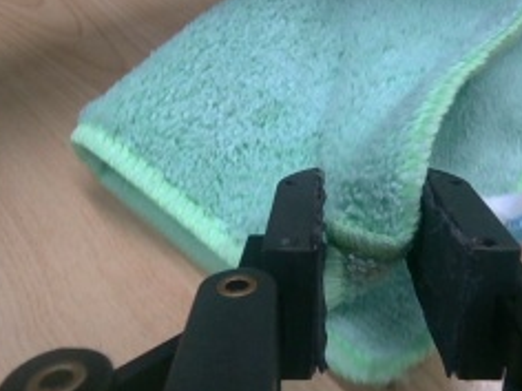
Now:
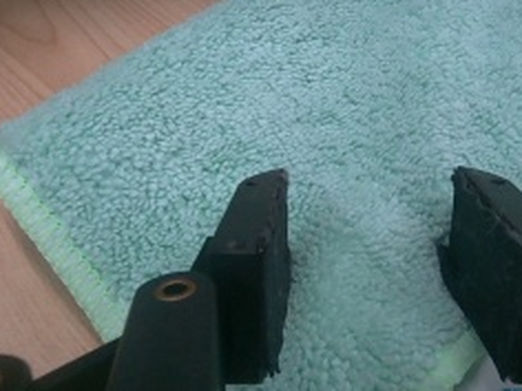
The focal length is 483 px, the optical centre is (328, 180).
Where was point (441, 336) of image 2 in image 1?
hidden
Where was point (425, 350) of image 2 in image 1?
hidden
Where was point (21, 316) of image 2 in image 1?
[118, 300]
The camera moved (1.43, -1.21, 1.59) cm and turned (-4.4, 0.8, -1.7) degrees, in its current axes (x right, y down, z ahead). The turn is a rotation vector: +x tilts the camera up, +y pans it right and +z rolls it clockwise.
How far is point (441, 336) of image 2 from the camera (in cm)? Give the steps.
Same point in image 1: hidden, so can't triangulate
Estimated depth ≈ 8.4 cm
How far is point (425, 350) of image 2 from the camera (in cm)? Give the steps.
Same point in image 1: hidden, so can't triangulate
Estimated depth ≈ 8.2 cm
